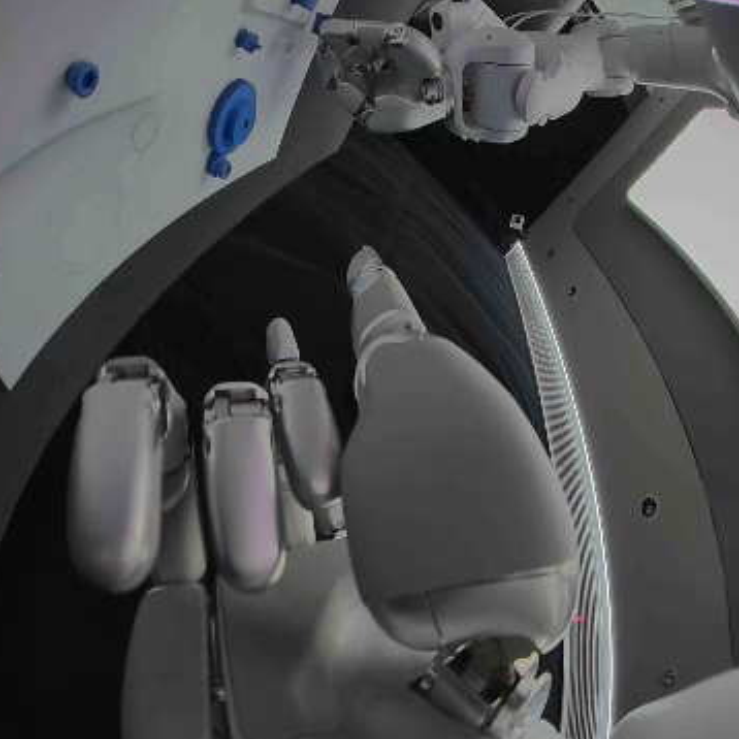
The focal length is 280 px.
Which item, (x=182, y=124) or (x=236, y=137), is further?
(x=236, y=137)

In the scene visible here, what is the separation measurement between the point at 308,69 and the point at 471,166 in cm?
280.0

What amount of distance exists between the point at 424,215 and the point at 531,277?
4.039ft

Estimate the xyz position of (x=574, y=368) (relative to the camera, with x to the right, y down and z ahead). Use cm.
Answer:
(127.7, -1.0, 146.5)

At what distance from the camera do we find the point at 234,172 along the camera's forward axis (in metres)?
0.273

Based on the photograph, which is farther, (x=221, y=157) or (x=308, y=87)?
(x=308, y=87)

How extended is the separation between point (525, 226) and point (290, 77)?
314.2cm

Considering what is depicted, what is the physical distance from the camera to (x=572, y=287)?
5.739 feet

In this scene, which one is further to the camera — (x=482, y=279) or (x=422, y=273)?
(x=482, y=279)

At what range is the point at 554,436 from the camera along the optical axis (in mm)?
1374

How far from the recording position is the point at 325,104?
0.414 m

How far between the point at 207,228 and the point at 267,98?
0.482 ft

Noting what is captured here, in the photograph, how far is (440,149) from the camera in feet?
8.039

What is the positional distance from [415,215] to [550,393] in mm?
1250

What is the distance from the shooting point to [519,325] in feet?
6.609

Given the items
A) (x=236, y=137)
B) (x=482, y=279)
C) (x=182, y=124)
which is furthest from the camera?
(x=482, y=279)

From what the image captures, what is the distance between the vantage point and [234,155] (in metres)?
0.251

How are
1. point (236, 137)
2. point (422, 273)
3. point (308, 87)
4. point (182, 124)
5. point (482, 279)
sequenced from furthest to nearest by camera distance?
point (482, 279) > point (422, 273) > point (308, 87) > point (236, 137) > point (182, 124)

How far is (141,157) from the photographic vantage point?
13.1 cm

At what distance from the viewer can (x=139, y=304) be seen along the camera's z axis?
0.228 meters

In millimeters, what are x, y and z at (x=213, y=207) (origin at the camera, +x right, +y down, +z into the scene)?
(-189, -161, 287)

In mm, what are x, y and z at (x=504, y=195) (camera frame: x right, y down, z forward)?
(1425, -1464, 2522)

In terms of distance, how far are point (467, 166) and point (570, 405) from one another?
213.2 centimetres
